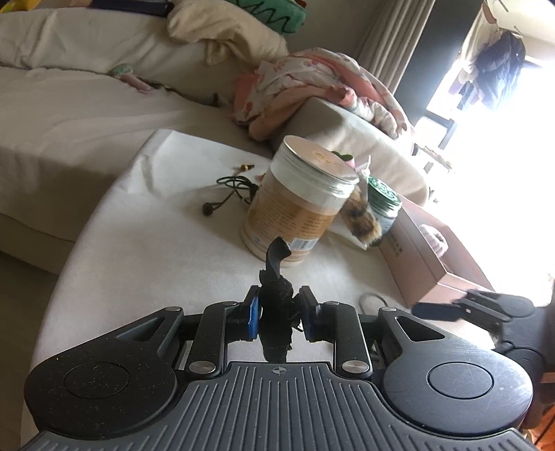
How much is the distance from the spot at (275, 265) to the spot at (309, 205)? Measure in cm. 7.7 cm
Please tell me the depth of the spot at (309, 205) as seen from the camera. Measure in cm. 19.9 cm
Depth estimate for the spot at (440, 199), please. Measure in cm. 204.1 cm
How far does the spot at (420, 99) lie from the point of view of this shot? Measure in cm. 89.3 cm
